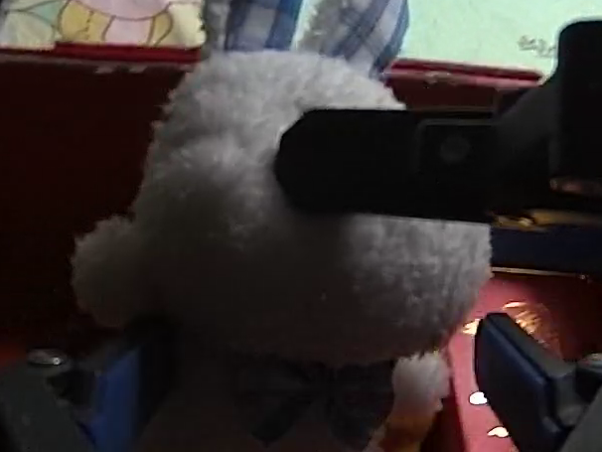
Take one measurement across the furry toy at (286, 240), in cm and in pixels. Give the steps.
True size ≈ 6.7 cm
Endpoints: (142, 183), (466, 312)
Size in the image = √((466 - 142)² + (312 - 183)²) = 349 px
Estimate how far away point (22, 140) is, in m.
0.26
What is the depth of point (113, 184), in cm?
28.1
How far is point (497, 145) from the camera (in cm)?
10.8
